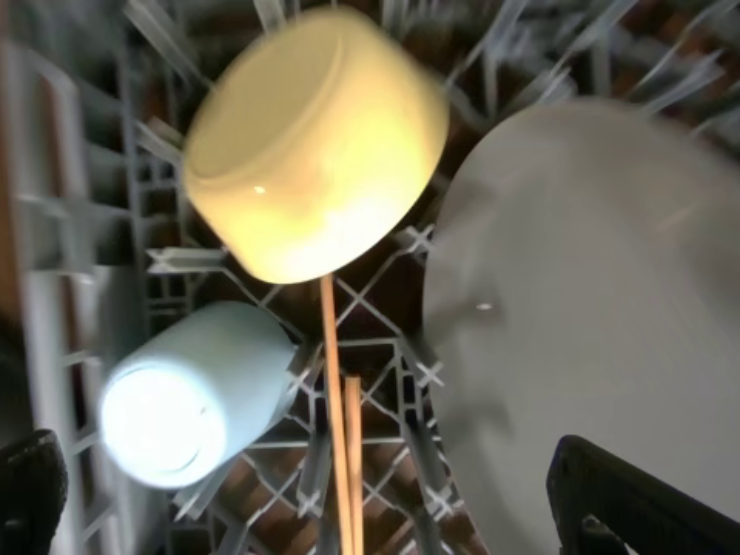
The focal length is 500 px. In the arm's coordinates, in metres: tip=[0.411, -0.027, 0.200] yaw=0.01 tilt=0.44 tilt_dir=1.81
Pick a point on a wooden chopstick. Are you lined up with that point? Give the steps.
Wooden chopstick: at (332, 375)
Going straight down, the gripper lands at: (335, 343)
Offset right in the image ≈ -0.001 m
Offset up in the image ≈ -0.017 m
Image right, in the arm's axes = (cos(yaw), sin(yaw)) = (cos(0.01), sin(0.01)) = (1.000, 0.010)
Image up, in the arm's axes = (-sin(yaw), cos(yaw)) = (-0.010, 1.000)
Move = offset right × image right + offset up × image up = -0.001 × (1.000, 0.010) + (-0.017) × (-0.010, 1.000) = (-0.001, -0.017) m
New position = tip + move = (0.411, -0.027) + (-0.001, -0.017) = (0.410, -0.044) m
Length of the move = √((-0.001)² + (-0.017)²) = 0.017 m
Lined up (within 0.02 m)? 0.017 < 0.02, so yes
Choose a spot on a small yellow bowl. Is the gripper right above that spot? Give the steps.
Small yellow bowl: at (319, 130)
Going straight down, the gripper lands at: (335, 343)
Offset right in the image ≈ -0.003 m
Offset up in the image ≈ 0.086 m
Image right, in the arm's axes = (cos(yaw), sin(yaw)) = (cos(0.01), sin(0.01)) = (1.000, 0.010)
Image up, in the arm's axes = (-sin(yaw), cos(yaw)) = (-0.010, 1.000)
Move = offset right × image right + offset up × image up = -0.003 × (1.000, 0.010) + 0.086 × (-0.010, 1.000) = (-0.004, 0.086) m
New position = tip + move = (0.411, -0.027) + (-0.004, 0.086) = (0.407, 0.059) m
Length of the move = √((-0.004)² + 0.086²) = 0.086 m
Lined up (within 0.02 m)? 0.086 ≥ 0.02, so no
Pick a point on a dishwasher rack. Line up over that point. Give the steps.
Dishwasher rack: at (110, 62)
Going straight down, the gripper lands at: (335, 343)
Offset right in the image ≈ -0.130 m
Offset up in the image ≈ 0.156 m
Image right, in the arm's axes = (cos(yaw), sin(yaw)) = (cos(0.01), sin(0.01)) = (1.000, 0.010)
Image up, in the arm's axes = (-sin(yaw), cos(yaw)) = (-0.010, 1.000)
Move = offset right × image right + offset up × image up = -0.130 × (1.000, 0.010) + 0.156 × (-0.010, 1.000) = (-0.132, 0.155) m
New position = tip + move = (0.411, -0.027) + (-0.132, 0.155) = (0.279, 0.128) m
Length of the move = √((-0.132)² + 0.155²) = 0.204 m
Lined up to begin with (within 0.02 m)? 0.204 ≥ 0.02, so no
